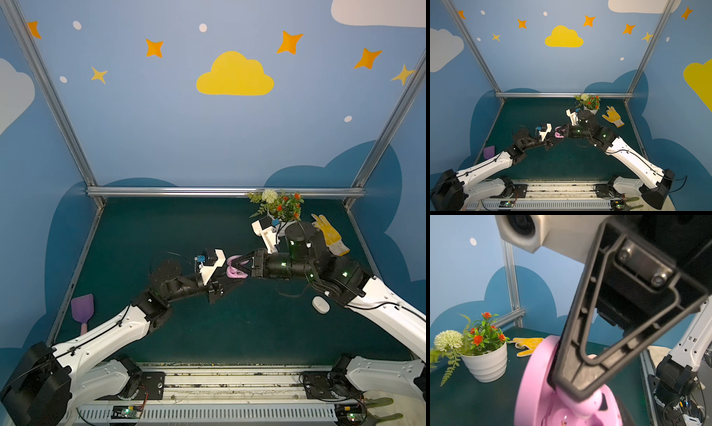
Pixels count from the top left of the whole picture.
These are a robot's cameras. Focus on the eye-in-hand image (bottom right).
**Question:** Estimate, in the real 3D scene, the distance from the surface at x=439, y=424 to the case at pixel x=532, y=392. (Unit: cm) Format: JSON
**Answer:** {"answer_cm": 46.7}

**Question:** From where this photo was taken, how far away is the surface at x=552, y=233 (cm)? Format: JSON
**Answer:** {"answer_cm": 10.1}

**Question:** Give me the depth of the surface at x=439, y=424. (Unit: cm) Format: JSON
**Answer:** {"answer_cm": 33.6}

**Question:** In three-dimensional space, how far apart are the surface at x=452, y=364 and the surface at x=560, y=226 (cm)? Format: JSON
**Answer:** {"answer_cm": 42.4}

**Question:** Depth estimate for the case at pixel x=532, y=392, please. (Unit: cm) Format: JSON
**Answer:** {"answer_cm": 6.0}

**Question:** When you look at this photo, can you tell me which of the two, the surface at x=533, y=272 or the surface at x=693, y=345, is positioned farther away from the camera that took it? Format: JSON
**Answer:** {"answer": "surface at x=533, y=272"}

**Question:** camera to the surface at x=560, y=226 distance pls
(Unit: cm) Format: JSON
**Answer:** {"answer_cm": 9.7}

